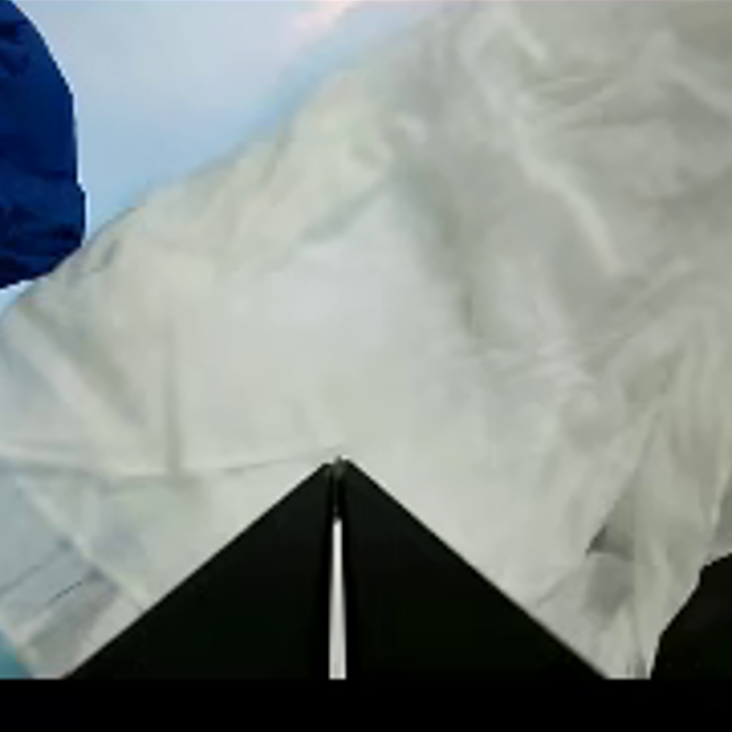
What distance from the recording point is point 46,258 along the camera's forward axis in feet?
1.923

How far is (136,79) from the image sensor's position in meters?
0.634

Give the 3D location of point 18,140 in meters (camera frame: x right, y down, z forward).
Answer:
(-0.204, -0.133, 0.561)

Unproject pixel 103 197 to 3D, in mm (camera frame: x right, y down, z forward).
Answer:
(-170, -110, 626)

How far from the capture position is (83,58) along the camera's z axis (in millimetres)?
616

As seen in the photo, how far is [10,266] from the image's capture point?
56.8 centimetres

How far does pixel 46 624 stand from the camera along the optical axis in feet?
1.582

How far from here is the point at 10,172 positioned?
1.832ft

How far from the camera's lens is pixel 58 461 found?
0.508 metres

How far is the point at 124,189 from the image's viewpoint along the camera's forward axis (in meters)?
0.633

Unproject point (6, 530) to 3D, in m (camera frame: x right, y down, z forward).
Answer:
(-0.185, 0.085, 0.494)

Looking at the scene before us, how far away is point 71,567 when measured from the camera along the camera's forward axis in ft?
1.618
